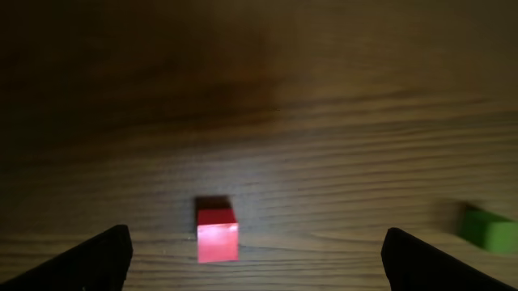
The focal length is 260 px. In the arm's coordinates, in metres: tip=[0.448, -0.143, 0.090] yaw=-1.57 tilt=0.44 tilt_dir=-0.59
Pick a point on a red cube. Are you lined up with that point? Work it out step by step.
Red cube: pixel (216, 219)
Where the gripper would land: (228, 181)
Gap right in the image: about -0.009 m
Gap up in the image: about -0.022 m
Image right, in the arm's axes = (cos(yaw), sin(yaw)) = (cos(-1.57), sin(-1.57)) = (0.001, -1.000)
Image up, in the arm's axes = (-sin(yaw), cos(yaw)) = (1.000, 0.001)
Move = gap right * image right + gap up * image up = -0.009 * (0.001, -1.000) + (-0.022) * (1.000, 0.001) = (-0.022, 0.009) m
Target = tip + move = (0.448, -0.143) + (-0.022, 0.009) = (0.426, -0.134) m
Distance to move = sqrt((-0.022)^2 + 0.009^2) = 0.024 m
Lined up (within 0.02 m)? 0.024 >= 0.02, so no
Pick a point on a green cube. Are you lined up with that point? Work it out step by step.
Green cube: pixel (490, 230)
Where the gripper would land: (228, 181)
Gap right in the image: about 0.210 m
Gap up in the image: about -0.044 m
Image right, in the arm's axes = (cos(yaw), sin(yaw)) = (cos(-1.57), sin(-1.57)) = (0.001, -1.000)
Image up, in the arm's axes = (-sin(yaw), cos(yaw)) = (1.000, 0.001)
Move = gap right * image right + gap up * image up = 0.210 * (0.001, -1.000) + (-0.044) * (1.000, 0.001) = (-0.044, -0.210) m
Target = tip + move = (0.448, -0.143) + (-0.044, -0.210) = (0.404, -0.353) m
Distance to move = sqrt((-0.044)^2 + (-0.210)^2) = 0.215 m
Lined up (within 0.02 m)? 0.215 >= 0.02, so no
